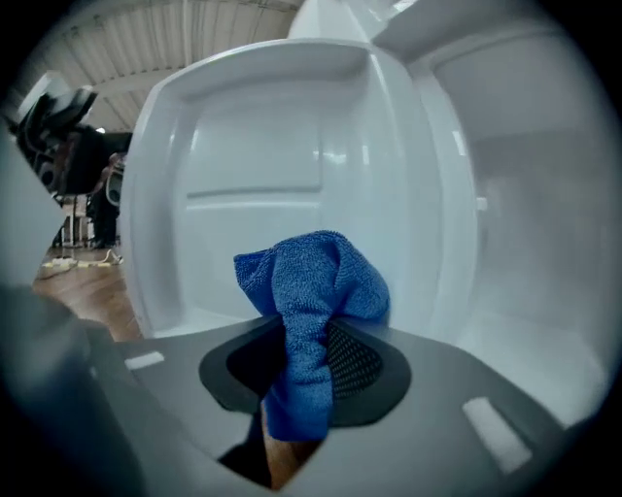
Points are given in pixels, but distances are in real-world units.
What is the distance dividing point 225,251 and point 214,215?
54 mm

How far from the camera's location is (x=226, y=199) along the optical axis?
0.571 ft

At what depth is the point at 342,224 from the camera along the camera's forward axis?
14.5cm

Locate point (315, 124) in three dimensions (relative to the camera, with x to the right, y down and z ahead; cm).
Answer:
(0.6, -13.9, 14.2)

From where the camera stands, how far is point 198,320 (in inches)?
6.72

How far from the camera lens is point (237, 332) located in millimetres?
63

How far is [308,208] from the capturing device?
15.1cm

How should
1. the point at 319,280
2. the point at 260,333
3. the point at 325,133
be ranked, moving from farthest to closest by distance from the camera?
the point at 325,133
the point at 319,280
the point at 260,333

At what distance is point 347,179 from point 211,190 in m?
0.181

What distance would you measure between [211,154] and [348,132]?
0.189 metres

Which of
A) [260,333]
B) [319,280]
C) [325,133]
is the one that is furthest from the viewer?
[325,133]

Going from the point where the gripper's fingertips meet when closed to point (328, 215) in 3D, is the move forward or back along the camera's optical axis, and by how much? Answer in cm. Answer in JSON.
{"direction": "forward", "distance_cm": 4.1}

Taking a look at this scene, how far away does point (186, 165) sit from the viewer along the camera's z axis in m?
0.160

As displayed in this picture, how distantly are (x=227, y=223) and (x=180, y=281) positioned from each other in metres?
0.126

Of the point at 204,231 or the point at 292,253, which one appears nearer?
the point at 292,253

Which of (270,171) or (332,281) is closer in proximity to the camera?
(332,281)

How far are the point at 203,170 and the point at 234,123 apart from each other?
8.2cm

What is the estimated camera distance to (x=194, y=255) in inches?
6.97

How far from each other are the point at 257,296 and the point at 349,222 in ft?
0.355

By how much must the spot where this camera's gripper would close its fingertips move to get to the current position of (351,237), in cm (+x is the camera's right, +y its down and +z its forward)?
(4.9, -6.1, 3.9)

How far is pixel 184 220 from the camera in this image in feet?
0.561

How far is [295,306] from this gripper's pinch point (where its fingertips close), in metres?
0.023

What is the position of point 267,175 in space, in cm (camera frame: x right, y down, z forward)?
(-5.0, -8.2, 15.9)

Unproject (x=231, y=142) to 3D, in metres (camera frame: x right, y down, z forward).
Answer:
(-0.109, -0.143, 0.164)

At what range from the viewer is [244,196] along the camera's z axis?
16.8 centimetres

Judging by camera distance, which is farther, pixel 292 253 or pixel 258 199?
pixel 258 199

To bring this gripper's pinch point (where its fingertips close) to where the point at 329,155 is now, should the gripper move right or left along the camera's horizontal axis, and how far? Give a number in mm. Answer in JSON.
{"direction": "right", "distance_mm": 28}
